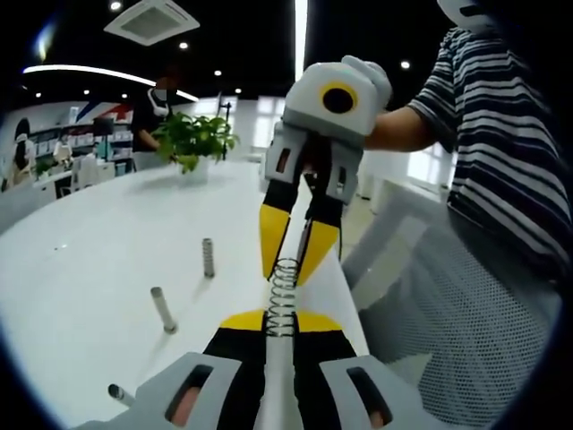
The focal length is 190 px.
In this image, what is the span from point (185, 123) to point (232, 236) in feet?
2.04

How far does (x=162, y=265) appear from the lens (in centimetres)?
24.7

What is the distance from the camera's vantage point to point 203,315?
18.3 centimetres

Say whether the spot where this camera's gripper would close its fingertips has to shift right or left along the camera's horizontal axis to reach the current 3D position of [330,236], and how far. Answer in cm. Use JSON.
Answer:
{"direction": "right", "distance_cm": 3.0}

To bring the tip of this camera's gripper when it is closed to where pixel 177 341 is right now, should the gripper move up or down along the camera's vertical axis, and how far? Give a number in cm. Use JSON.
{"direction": "down", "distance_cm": 6.2}

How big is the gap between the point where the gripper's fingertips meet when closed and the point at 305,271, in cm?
2.9

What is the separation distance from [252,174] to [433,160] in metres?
4.06

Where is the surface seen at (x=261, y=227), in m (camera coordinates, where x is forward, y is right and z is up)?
(0.124, -0.014, -0.004)

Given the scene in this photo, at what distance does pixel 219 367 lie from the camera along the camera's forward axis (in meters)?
0.05

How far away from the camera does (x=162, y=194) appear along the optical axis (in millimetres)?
583

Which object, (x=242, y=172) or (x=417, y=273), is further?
(x=242, y=172)

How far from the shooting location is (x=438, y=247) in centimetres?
18.2

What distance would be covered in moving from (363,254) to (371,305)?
0.09 metres

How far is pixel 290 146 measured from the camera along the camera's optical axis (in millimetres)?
149

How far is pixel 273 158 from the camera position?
0.471 feet

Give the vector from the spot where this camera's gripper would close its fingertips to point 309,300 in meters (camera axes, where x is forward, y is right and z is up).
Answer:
(0.116, 0.031, -0.044)

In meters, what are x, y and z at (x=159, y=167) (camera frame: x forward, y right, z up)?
(1.193, -0.948, 0.417)

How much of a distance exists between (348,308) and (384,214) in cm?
16.1

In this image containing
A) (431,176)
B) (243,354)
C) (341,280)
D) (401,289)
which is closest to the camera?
(243,354)

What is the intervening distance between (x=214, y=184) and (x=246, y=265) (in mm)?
628

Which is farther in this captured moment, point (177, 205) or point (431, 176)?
point (431, 176)

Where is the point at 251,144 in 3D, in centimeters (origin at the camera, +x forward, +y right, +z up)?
(436.9, -79.1, 191.5)

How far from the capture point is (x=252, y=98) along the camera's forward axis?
156.52 inches

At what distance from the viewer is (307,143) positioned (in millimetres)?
152

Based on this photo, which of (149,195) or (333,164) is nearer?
(333,164)

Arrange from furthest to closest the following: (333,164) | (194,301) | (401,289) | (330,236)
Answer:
1. (401,289)
2. (194,301)
3. (333,164)
4. (330,236)

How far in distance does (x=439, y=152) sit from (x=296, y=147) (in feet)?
14.98
